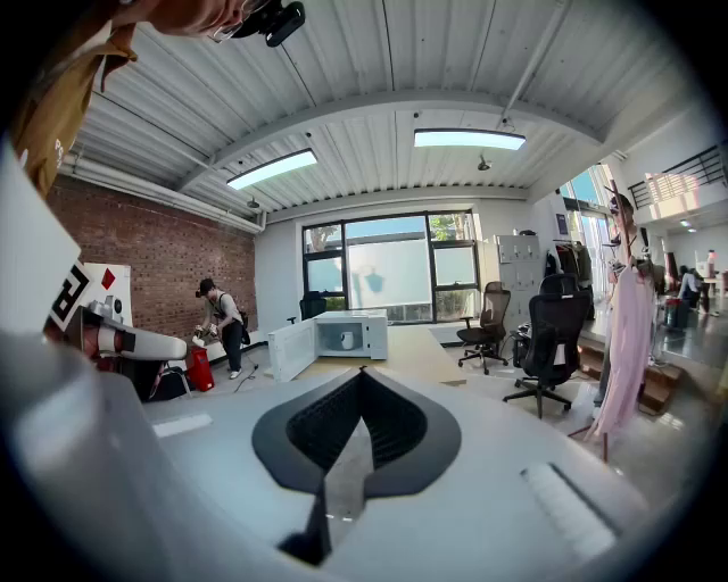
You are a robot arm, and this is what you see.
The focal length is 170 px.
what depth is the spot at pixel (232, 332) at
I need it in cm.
200.6 cm

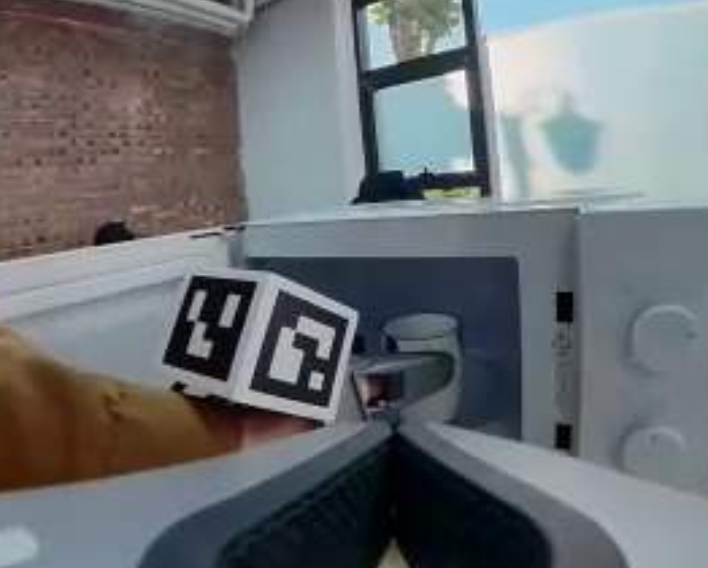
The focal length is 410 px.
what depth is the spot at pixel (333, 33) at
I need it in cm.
262.3 cm

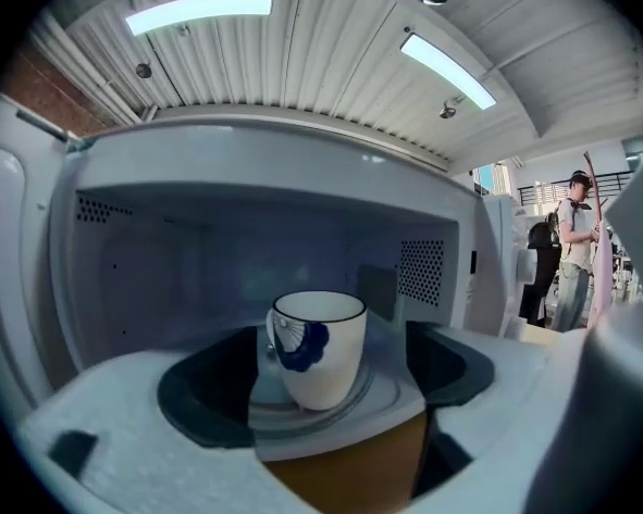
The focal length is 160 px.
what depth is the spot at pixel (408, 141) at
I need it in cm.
227.2 cm

